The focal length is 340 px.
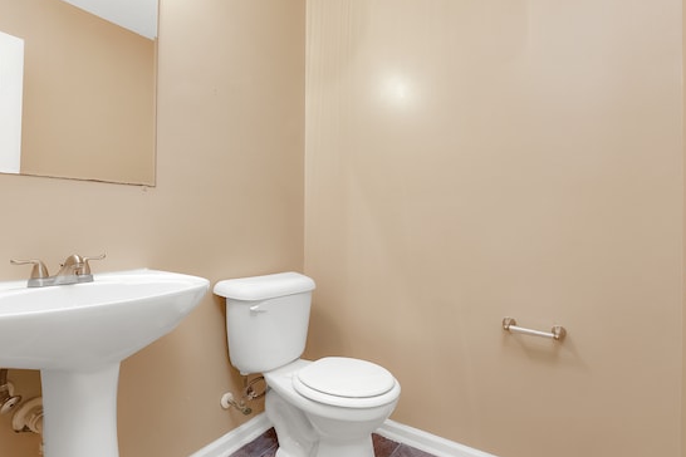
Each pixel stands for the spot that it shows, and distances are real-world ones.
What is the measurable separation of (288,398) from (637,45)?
5.46ft

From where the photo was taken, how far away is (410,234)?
5.09 feet

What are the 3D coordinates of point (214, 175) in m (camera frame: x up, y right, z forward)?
(0.22, -0.54, 1.39)

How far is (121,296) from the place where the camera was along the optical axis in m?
0.91

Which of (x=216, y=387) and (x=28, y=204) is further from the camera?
(x=216, y=387)

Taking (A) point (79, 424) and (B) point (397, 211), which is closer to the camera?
(A) point (79, 424)

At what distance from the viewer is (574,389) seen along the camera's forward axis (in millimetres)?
1257

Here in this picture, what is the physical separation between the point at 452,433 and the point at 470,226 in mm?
864

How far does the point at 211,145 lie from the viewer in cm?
137

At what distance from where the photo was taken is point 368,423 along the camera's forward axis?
3.71ft

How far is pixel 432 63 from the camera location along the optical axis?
1.49 metres

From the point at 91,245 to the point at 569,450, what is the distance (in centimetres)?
174

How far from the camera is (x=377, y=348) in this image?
1.64m

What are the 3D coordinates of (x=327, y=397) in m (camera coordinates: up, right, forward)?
(-0.54, -0.05, 1.12)

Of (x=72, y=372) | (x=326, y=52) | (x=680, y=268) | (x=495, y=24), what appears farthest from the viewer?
(x=326, y=52)

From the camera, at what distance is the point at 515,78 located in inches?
52.5

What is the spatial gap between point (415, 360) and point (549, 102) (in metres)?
1.15

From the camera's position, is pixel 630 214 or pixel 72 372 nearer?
pixel 72 372

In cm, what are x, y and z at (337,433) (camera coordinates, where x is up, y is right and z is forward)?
(-69, -2, 117)

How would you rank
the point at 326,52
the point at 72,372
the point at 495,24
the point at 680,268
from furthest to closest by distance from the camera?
1. the point at 326,52
2. the point at 495,24
3. the point at 680,268
4. the point at 72,372

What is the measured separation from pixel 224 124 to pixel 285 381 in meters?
1.07

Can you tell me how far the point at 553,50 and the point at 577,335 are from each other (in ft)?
3.30

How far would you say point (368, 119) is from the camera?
165 centimetres
